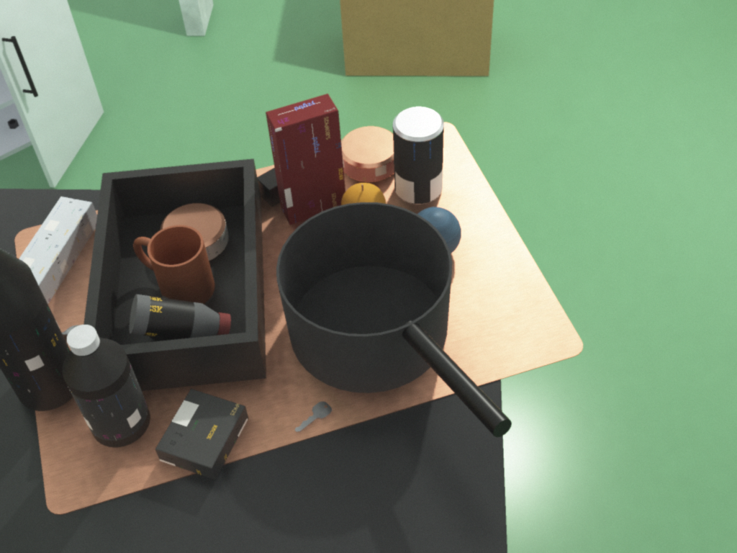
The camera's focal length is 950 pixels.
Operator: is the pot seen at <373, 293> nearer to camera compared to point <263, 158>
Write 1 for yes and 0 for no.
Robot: 1
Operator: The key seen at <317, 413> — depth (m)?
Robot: 1.09
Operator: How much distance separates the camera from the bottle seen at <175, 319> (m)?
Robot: 1.09
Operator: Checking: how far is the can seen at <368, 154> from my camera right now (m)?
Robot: 1.32
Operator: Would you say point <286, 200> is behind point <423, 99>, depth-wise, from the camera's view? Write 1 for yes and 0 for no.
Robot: 0
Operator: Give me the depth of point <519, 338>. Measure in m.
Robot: 1.15
